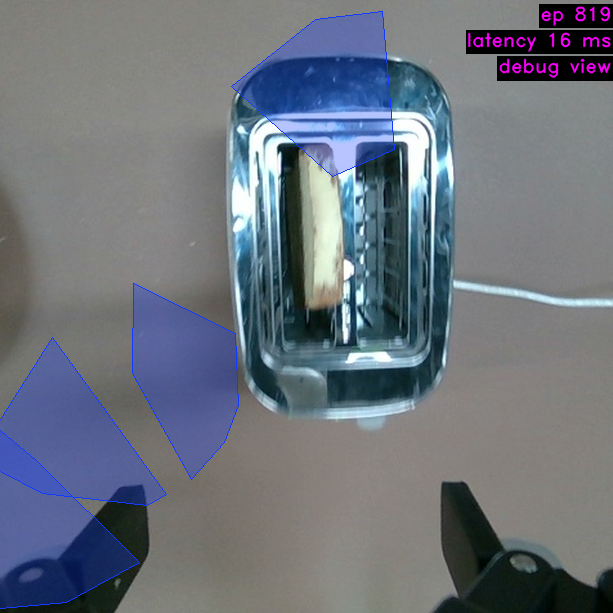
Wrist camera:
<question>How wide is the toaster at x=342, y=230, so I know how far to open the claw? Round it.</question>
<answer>6 inches or so.</answer>
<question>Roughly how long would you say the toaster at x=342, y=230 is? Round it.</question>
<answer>My estimate is 10 inches.</answer>
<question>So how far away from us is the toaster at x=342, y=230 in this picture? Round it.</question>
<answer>12 inches from the camera.</answer>
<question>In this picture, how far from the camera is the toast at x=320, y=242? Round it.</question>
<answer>Around 12 inches.</answer>
